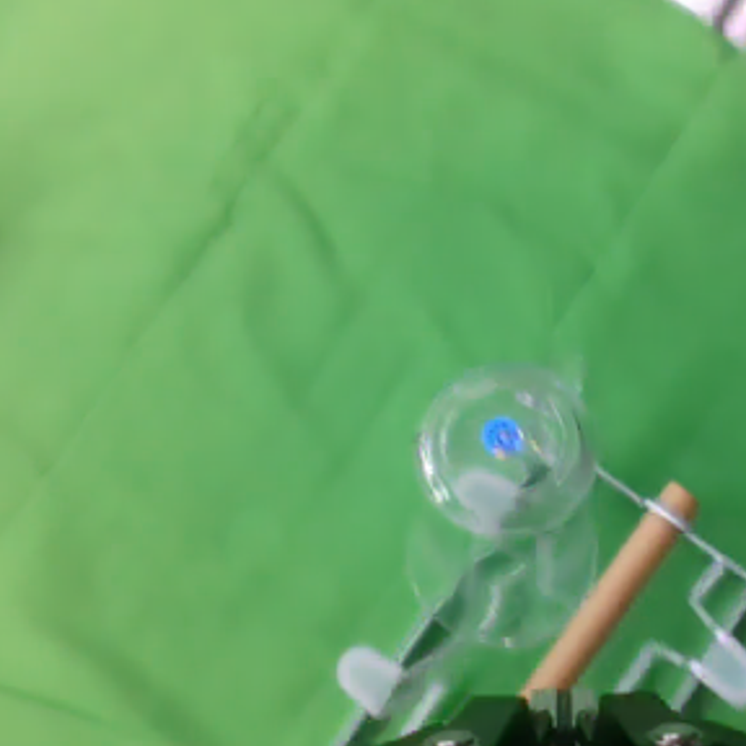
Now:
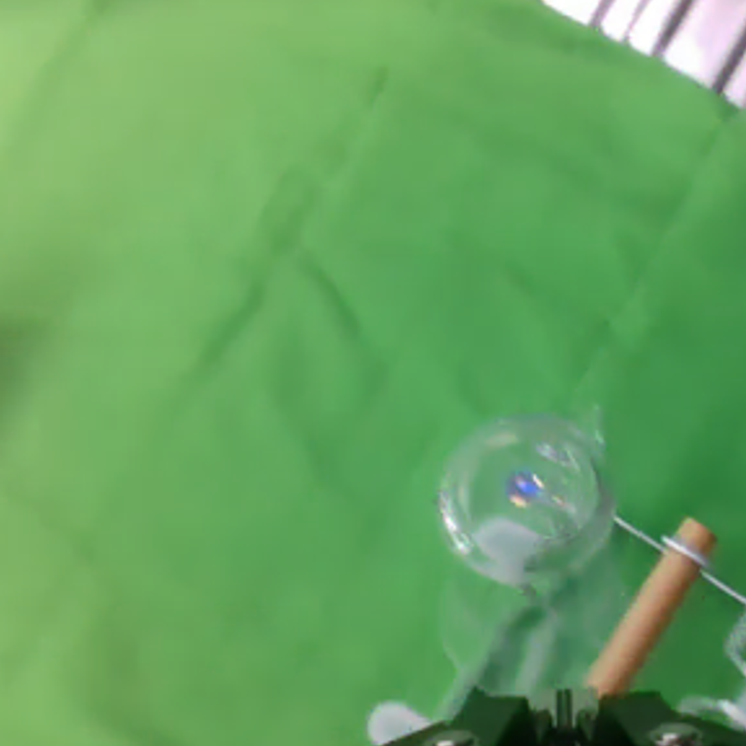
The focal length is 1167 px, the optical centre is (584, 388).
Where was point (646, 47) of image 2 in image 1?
out of view
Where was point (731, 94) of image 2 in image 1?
[731, 33]
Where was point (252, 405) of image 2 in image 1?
[220, 326]
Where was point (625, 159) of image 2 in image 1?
[618, 94]
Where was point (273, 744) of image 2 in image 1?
[231, 670]
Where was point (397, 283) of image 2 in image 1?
[375, 209]
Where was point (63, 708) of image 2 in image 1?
[16, 624]
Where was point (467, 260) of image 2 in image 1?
[449, 189]
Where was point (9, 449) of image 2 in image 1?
out of view
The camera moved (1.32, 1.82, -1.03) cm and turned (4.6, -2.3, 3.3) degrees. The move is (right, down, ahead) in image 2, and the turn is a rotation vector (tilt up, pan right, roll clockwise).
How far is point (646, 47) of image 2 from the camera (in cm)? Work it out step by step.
Match in image 1: out of view, so can't triangulate
Estimated depth ≈ 65.3 cm
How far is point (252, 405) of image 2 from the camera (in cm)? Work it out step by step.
Match in image 1: (220, 326)
Lens distortion: small
Without the rotation = (220, 326) rotated by (-4.6, 2.3, -3.3) degrees = (271, 439)
Shift in y = 439 - 405 = 34 px
Pixels from centre = 439 - 388 = 51 px
Depth = (focal length * move down - pixels from centre * move ahead) / shift = (1167 * 1.82 - 51 * (-1.03)) / 34 = (2123.94 - (-52.53)) / 34 = 2176.47 / 34 = 64.0 cm
